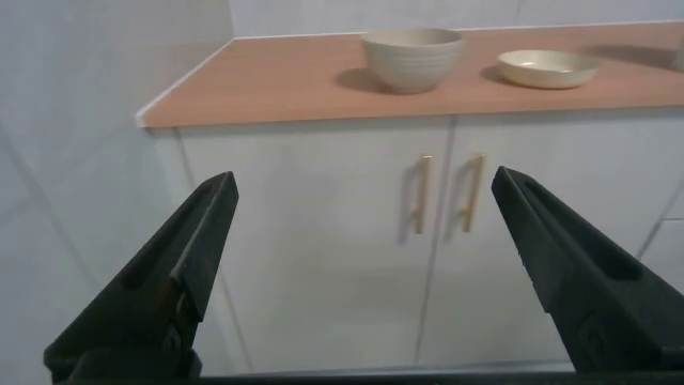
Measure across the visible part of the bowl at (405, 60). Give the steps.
Physical size ≈ 12.1 cm
Endpoints: (367, 63), (456, 58)
Size in pixels = √((456 - 367)² + (63 - 58)²) = 89 px
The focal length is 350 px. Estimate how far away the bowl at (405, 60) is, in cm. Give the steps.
Depth = focal length · physical size / size in pixels = 350 · 12.1 / 89 = 47.6 cm
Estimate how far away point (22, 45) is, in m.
0.308
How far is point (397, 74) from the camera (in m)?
0.470
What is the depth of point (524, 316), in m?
0.774
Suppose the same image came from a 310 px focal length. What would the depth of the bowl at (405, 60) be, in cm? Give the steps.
Depth = focal length · physical size / size in pixels = 310 · 12.1 / 89 = 42.1 cm
